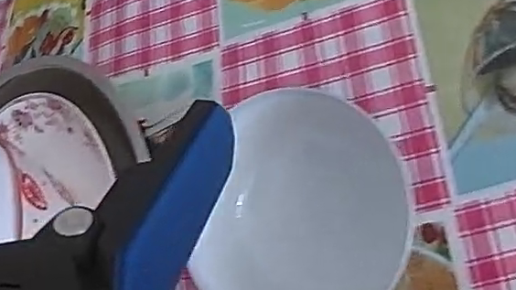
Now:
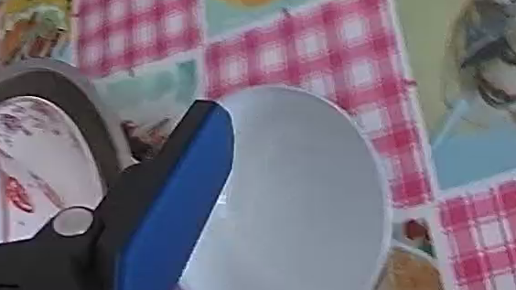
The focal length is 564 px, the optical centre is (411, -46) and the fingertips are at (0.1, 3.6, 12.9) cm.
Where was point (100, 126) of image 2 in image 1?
[116, 125]
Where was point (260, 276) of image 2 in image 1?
[274, 278]
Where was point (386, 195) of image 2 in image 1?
[406, 198]
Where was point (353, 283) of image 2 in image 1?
[372, 285]
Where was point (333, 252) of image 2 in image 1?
[350, 254]
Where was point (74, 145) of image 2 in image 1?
[88, 143]
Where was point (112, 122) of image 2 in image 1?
[128, 120]
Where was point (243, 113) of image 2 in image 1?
[261, 116]
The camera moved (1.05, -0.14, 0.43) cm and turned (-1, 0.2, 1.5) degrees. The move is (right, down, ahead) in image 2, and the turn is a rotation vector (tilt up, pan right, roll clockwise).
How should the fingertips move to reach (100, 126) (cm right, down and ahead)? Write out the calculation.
Same point in image 1: (116, 125)
Lens distortion: too large to triangulate
Depth ~ 25.8 cm
Right of the camera ~ -16.7 cm
Down from the camera ~ 9.2 cm
From the fingertips = (right, down, depth) - fingertips = (-16.7, 9.2, 25.8) - (0.1, 3.6, 12.9) = (-16.8, 5.6, 12.9) cm
Between the fingers? no
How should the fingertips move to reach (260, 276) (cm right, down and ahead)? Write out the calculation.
Same point in image 1: (274, 278)
Lens distortion: too large to triangulate
Depth ~ 22.8 cm
Right of the camera ~ -7.2 cm
Down from the camera ~ 15.3 cm
From the fingertips = (right, down, depth) - fingertips = (-7.2, 15.3, 22.8) - (0.1, 3.6, 12.9) = (-7.3, 11.7, 9.9) cm
Between the fingers? no
